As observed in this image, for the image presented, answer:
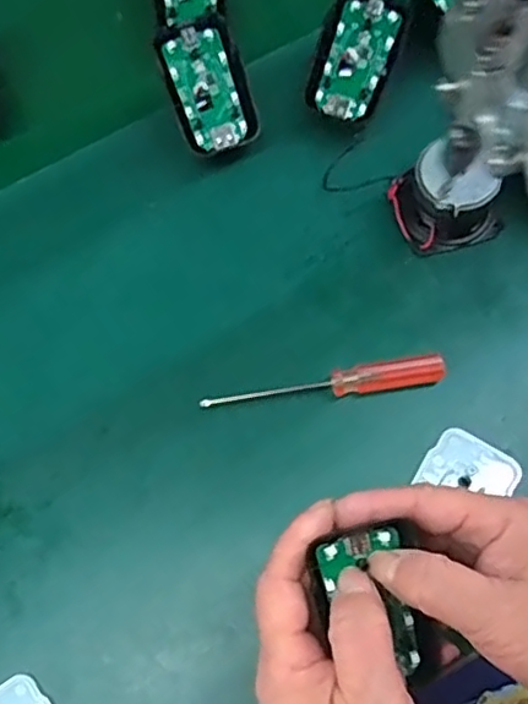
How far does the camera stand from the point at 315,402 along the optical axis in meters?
0.381

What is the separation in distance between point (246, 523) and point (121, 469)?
7.2 cm

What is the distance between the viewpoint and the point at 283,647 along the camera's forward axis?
25.4 cm

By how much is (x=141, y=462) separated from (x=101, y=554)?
0.052 metres

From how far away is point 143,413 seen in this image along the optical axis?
0.385 metres

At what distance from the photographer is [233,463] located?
1.218 ft

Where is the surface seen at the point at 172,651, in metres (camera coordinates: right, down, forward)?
(-0.045, 0.147, 0.336)

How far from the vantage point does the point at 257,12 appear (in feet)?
2.027

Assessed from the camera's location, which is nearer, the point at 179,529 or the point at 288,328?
the point at 179,529

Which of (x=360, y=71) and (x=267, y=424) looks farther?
(x=360, y=71)

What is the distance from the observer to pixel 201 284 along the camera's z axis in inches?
16.29

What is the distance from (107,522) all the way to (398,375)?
169 millimetres

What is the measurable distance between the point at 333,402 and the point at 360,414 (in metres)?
0.015

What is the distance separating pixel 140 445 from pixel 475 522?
18.2 cm

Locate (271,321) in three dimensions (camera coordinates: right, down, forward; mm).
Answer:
(4, -15, 403)

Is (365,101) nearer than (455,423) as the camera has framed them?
No

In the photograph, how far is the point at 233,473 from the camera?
369 millimetres

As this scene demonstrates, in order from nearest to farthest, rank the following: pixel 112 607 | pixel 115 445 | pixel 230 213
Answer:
1. pixel 112 607
2. pixel 115 445
3. pixel 230 213

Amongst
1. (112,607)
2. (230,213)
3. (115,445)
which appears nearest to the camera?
(112,607)

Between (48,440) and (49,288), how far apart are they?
89 mm

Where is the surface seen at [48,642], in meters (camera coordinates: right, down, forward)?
(-0.106, 0.143, 0.337)

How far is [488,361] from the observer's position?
385 millimetres

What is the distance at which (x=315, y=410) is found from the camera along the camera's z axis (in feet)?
1.243
